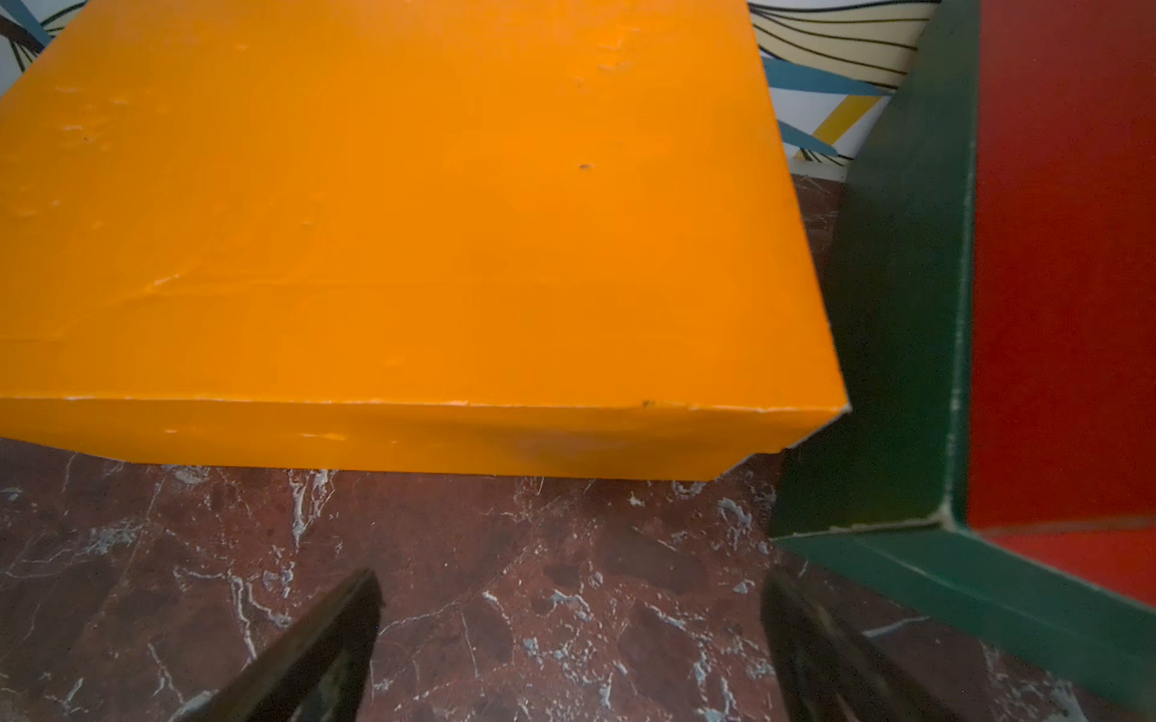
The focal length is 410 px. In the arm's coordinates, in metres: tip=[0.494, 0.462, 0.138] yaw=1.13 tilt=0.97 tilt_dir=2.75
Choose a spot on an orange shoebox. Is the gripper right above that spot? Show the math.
Orange shoebox: pixel (395, 234)
Going straight down, the gripper lands at: (586, 592)
Offset right in the image ≈ -0.060 m
Offset up in the image ≈ 0.096 m
Image right, in the arm's axes = (cos(yaw), sin(yaw)) = (cos(1.13), sin(1.13)) = (0.427, 0.904)
Image up, in the arm's axes = (-sin(yaw), cos(yaw)) = (-0.904, 0.427)
Move = offset right × image right + offset up × image up = -0.060 × (0.427, 0.904) + 0.096 × (-0.904, 0.427) = (-0.112, -0.013) m
Target = tip + move = (0.494, 0.462) + (-0.112, -0.013) = (0.382, 0.449) m
Distance to move = √((-0.112)² + (-0.013)²) = 0.113 m
Lined up (within 0.02 m)? 0.113 ≥ 0.02, so no
